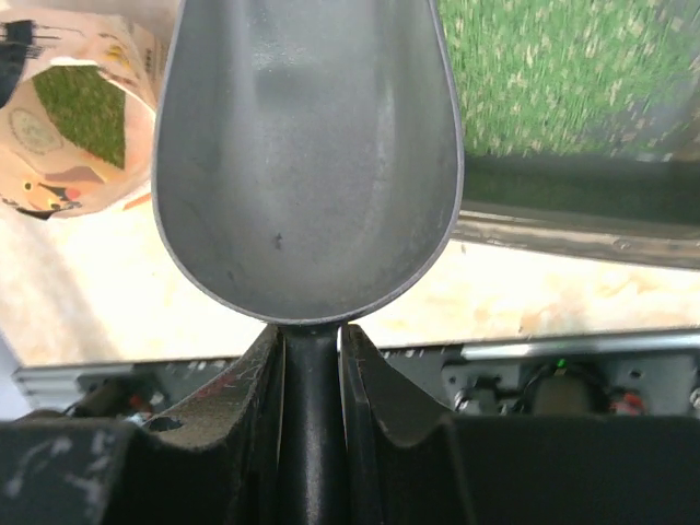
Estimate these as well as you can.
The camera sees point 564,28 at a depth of 11.1 in.
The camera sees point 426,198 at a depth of 5.2 in.
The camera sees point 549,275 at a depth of 14.2 in.
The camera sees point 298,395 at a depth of 4.4 in.
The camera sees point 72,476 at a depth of 1.2 in.
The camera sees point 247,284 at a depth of 5.2 in.
